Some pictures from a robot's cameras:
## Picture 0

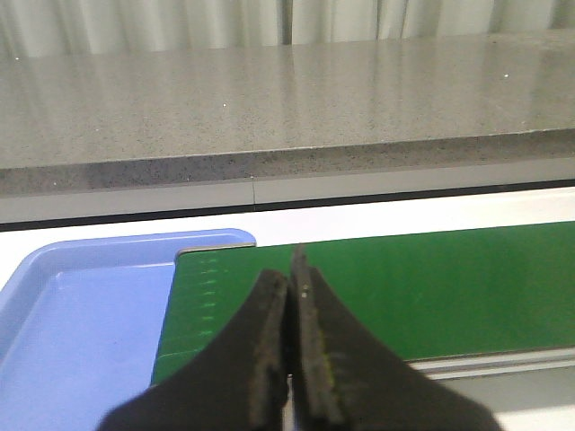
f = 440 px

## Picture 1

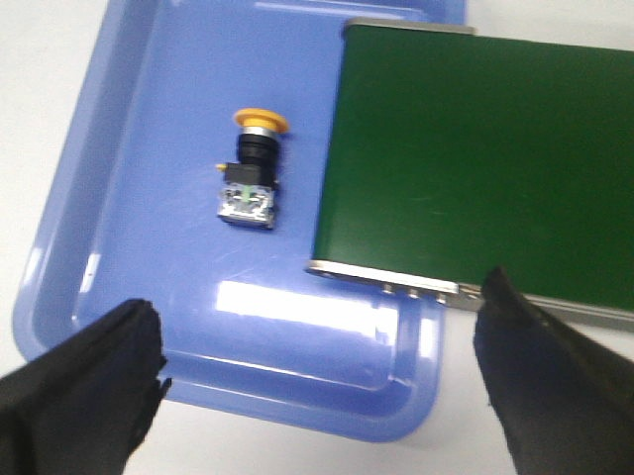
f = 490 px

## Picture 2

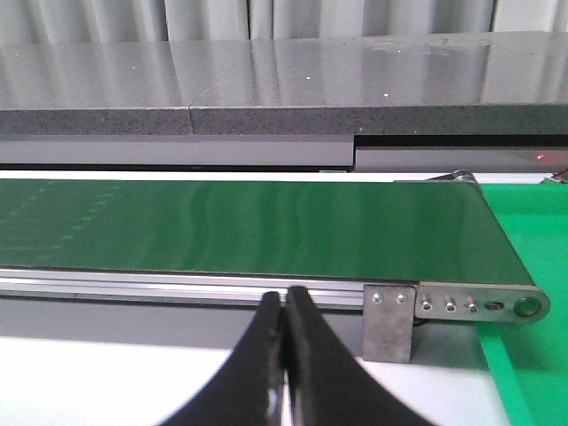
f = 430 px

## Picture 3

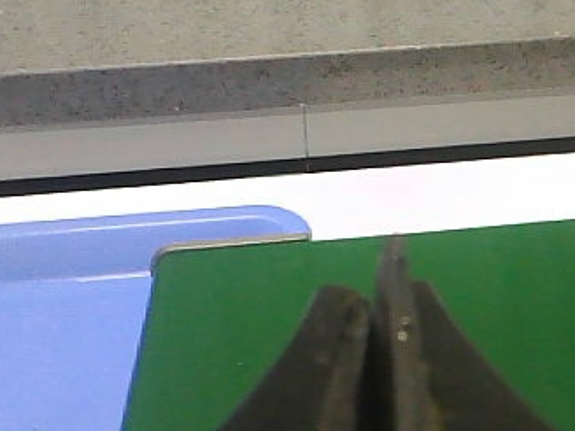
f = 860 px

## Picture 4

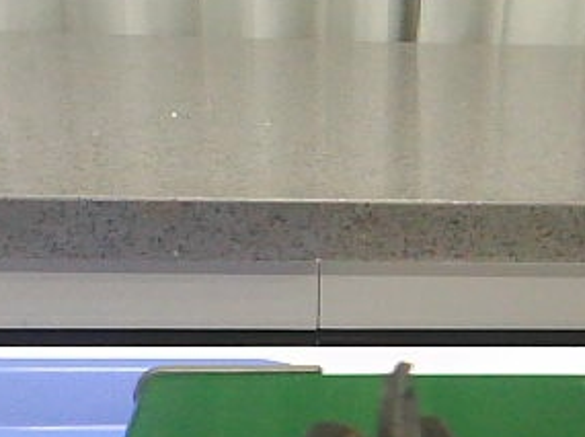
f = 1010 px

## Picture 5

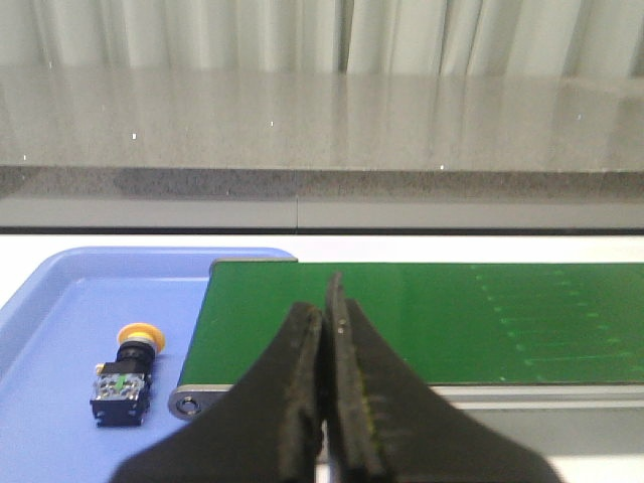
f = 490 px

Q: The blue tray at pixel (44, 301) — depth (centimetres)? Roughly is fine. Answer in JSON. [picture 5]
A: {"result_cm": 47}
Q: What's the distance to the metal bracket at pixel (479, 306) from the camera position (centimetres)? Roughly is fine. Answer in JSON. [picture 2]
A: {"result_cm": 27}
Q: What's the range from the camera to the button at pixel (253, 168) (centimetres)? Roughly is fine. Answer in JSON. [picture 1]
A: {"result_cm": 32}
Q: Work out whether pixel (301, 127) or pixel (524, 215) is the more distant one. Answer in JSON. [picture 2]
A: {"result": "pixel (301, 127)"}
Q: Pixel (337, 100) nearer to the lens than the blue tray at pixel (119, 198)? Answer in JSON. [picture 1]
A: {"result": true}
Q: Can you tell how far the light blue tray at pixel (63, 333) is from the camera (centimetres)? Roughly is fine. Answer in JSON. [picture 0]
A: {"result_cm": 43}
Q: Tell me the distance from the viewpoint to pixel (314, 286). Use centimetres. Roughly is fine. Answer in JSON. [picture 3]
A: {"result_cm": 41}
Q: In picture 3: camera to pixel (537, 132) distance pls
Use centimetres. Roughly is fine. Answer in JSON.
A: {"result_cm": 60}
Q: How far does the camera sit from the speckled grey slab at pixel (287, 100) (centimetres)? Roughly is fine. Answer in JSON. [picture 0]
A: {"result_cm": 74}
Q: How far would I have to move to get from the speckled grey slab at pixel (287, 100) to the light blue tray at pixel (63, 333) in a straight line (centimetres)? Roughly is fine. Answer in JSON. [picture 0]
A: {"result_cm": 48}
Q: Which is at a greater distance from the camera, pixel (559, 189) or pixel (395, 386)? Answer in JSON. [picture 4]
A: {"result": "pixel (559, 189)"}
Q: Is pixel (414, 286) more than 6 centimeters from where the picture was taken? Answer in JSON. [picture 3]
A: {"result": true}
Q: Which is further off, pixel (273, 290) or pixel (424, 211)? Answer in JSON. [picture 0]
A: {"result": "pixel (424, 211)"}
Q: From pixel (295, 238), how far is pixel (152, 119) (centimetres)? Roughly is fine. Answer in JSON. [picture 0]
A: {"result_cm": 30}
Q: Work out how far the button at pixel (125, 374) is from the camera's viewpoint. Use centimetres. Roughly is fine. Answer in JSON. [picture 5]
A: {"result_cm": 37}
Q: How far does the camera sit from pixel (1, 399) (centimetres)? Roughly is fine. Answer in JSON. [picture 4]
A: {"result_cm": 52}
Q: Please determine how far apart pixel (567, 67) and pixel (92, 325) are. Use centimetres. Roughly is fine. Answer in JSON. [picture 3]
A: {"result_cm": 34}
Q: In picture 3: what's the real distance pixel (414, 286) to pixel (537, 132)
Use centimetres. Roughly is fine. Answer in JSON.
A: {"result_cm": 52}
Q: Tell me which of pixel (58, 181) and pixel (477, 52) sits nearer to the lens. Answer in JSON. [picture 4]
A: {"result": "pixel (58, 181)"}
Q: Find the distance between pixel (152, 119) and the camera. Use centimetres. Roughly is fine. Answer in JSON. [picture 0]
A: {"result_cm": 68}
